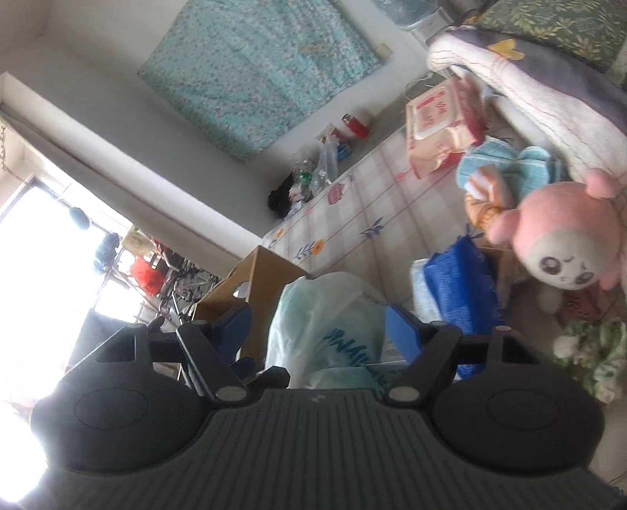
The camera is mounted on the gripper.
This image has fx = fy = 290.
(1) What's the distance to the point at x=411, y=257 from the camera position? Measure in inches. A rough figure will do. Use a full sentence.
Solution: The depth of the point at x=411, y=257 is 16 inches.
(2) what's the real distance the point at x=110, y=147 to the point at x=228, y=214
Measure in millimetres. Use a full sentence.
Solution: The segment joining the point at x=110, y=147 and the point at x=228, y=214 has a length of 949 millimetres.
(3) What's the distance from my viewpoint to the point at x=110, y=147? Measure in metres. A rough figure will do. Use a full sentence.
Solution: The range from the camera to the point at x=110, y=147 is 1.47 metres.
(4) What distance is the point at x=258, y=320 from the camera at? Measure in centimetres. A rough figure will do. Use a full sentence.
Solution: From the viewpoint of this photo, the point at x=258, y=320 is 44 centimetres away.
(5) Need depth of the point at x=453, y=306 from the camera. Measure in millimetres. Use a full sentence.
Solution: The point at x=453, y=306 lies at roughly 234 millimetres from the camera.
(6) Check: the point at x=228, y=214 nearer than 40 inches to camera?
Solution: Nope.
